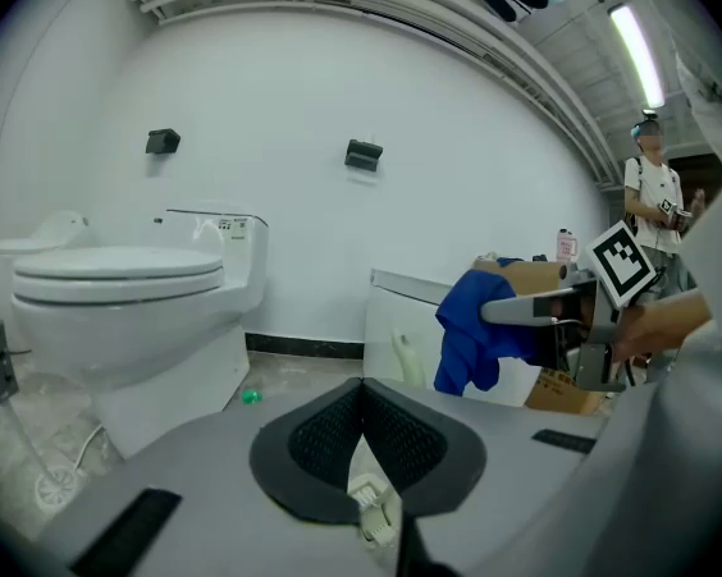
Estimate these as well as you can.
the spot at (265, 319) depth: 0.906 metres
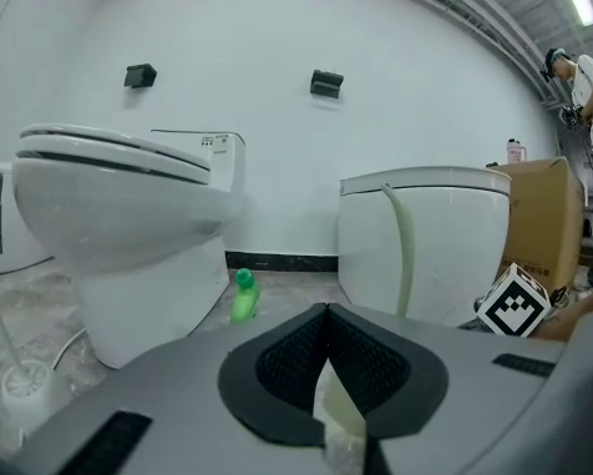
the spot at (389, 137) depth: 0.952 metres
